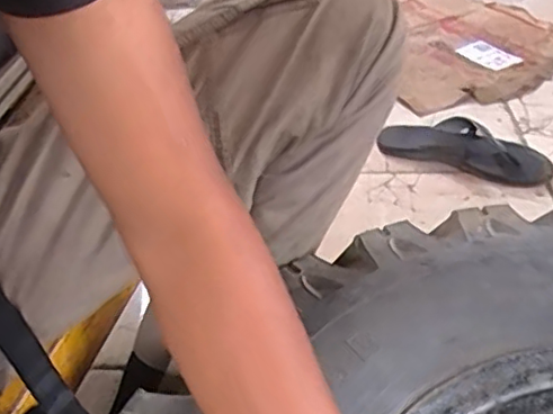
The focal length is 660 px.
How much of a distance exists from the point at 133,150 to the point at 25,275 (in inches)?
6.57

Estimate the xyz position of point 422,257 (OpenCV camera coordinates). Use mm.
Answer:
(124, 43, 567)

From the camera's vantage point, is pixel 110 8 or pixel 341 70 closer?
pixel 110 8

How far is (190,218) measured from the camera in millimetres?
346

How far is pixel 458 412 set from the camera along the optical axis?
1.601 feet

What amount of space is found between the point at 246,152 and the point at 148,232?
156 mm

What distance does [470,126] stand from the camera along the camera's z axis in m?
1.06

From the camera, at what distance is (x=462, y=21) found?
1429 millimetres

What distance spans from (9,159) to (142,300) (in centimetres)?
33.9

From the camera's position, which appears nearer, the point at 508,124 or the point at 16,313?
the point at 16,313

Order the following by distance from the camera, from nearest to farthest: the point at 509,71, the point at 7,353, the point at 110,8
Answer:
the point at 110,8
the point at 7,353
the point at 509,71

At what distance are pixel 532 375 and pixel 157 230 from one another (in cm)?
32.5

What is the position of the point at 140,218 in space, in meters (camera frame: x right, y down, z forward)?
(-0.072, 0.006, 0.345)

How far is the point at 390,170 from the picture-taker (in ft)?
3.39

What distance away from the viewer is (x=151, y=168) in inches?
13.06

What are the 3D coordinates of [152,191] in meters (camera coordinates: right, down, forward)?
(-0.064, -0.008, 0.338)

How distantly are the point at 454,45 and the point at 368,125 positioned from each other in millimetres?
892

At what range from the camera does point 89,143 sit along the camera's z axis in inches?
12.99

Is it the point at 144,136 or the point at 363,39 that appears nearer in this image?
the point at 144,136

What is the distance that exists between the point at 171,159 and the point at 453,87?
3.227ft

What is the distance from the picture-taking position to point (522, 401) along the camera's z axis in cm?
50.6

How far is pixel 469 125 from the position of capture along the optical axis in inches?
41.67

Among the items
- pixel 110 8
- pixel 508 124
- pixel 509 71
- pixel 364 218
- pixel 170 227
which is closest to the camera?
pixel 110 8
